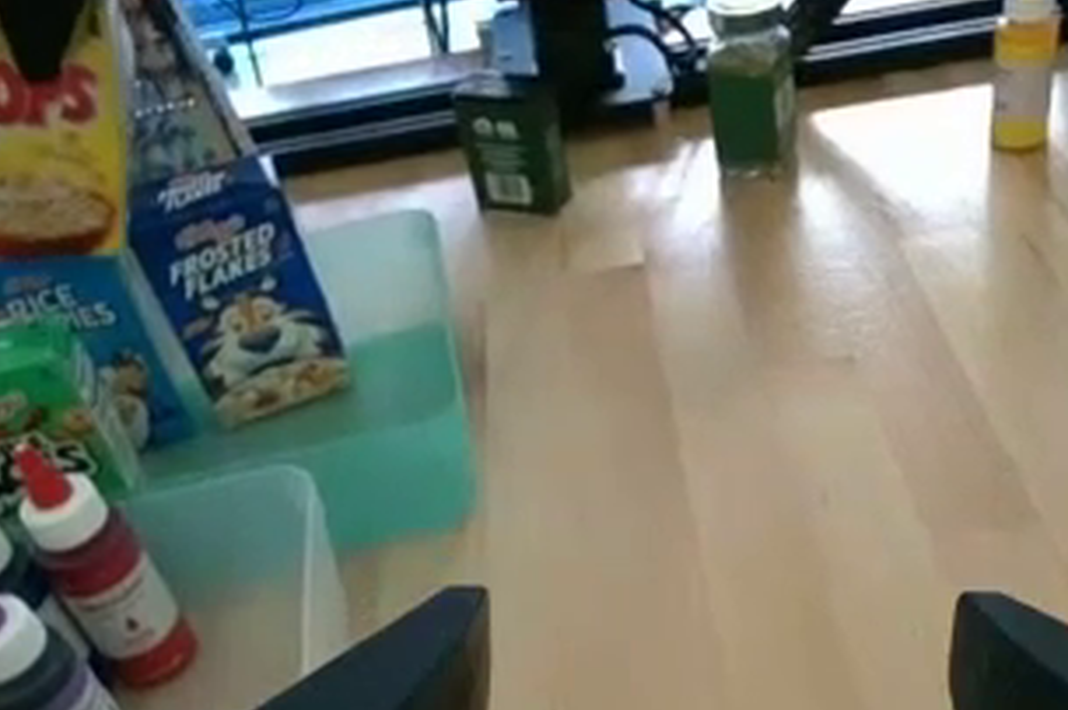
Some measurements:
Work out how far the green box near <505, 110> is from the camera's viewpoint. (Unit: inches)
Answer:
26.5 inches.
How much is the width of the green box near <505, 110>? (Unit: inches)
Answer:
2.4 inches.
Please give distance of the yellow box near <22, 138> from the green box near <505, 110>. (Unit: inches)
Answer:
11.6 inches.
